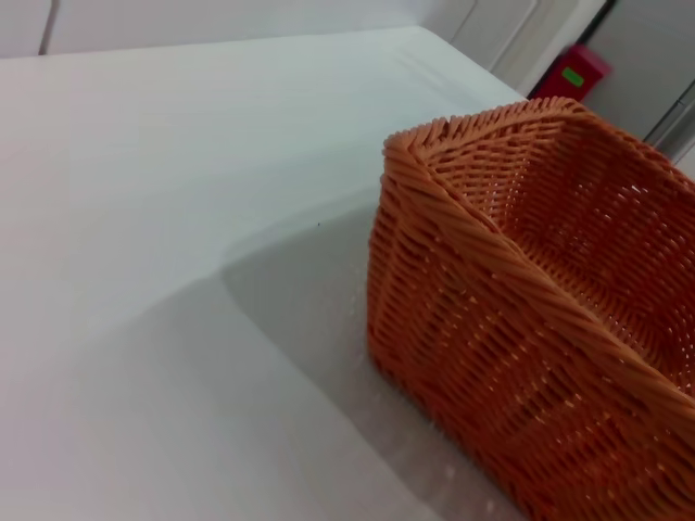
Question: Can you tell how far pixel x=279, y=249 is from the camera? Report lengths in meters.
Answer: The camera is 0.351 m from pixel x=279, y=249.

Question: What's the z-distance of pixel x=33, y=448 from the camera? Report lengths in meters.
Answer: 0.208 m from the camera.

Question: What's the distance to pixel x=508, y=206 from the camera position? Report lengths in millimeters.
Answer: It's 468 mm away.

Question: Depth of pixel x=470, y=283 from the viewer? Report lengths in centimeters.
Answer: Approximately 24.0 cm.

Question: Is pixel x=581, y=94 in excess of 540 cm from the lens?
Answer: No

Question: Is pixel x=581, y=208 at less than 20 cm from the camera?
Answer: No

